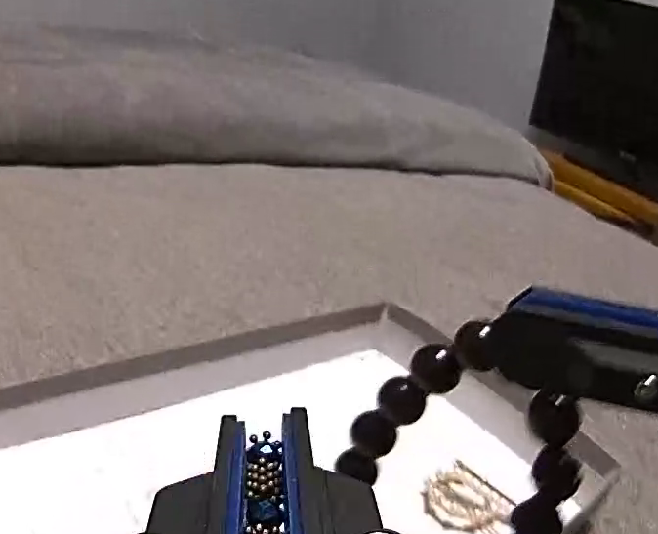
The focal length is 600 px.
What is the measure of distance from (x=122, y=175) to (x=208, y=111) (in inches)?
5.75

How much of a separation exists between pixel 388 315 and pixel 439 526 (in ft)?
0.52

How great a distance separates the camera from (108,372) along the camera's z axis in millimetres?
284

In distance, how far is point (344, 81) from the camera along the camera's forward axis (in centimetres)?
97.0

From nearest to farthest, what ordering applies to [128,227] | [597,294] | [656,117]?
[128,227]
[597,294]
[656,117]

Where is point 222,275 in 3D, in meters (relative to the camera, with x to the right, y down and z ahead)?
(-0.084, 0.007, 0.473)

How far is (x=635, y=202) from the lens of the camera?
1.31 m

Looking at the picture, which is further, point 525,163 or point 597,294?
point 525,163

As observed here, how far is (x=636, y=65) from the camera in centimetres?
140.9

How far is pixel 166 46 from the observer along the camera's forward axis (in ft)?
3.27

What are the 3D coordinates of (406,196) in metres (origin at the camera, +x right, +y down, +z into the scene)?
(0.099, -0.089, 0.759)

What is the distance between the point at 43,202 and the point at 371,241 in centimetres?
32.6

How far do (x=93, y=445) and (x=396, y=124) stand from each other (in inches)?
28.00

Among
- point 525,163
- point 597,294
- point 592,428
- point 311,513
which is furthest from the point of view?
point 525,163

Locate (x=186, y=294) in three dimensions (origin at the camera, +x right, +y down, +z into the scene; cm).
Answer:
(-10.5, 2.0, 43.6)

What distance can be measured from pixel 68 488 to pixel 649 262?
2.444ft

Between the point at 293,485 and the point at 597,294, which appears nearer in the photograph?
the point at 293,485

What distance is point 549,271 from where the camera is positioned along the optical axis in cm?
61.9

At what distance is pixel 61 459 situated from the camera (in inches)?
10.24

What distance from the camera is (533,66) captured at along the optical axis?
6.239ft

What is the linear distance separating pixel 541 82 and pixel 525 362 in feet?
5.73

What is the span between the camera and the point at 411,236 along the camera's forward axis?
24.94 inches

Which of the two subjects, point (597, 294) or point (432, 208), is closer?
point (597, 294)
